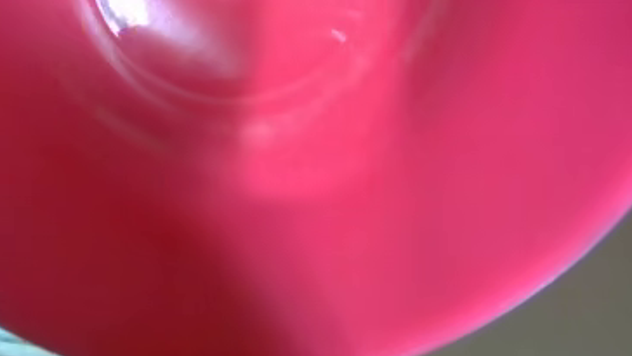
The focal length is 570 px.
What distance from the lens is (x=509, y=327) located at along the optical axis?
82.8cm

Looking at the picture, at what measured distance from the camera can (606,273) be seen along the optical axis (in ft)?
2.689

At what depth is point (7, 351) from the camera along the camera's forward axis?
0.312m

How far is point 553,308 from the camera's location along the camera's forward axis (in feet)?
2.698
